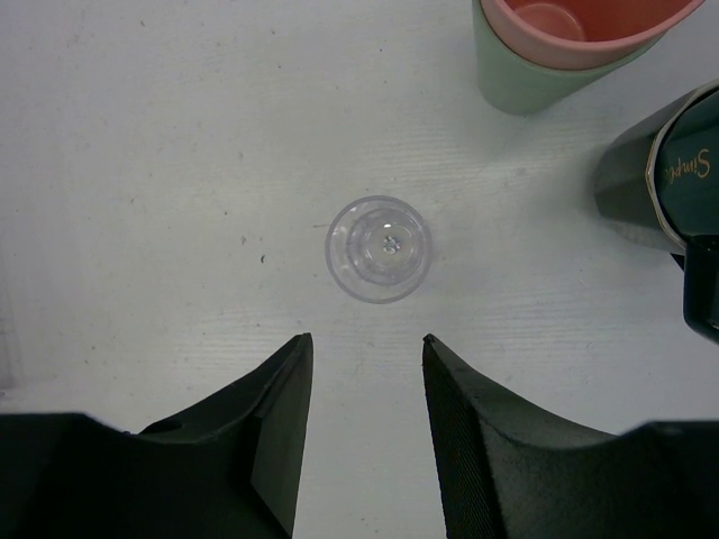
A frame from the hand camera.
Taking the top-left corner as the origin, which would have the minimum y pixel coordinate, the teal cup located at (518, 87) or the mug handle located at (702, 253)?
The teal cup.
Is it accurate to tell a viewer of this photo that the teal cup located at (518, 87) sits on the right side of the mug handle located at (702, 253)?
No.
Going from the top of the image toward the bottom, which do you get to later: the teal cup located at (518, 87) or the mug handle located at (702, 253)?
The mug handle.
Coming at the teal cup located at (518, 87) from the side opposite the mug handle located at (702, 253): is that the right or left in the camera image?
Left.
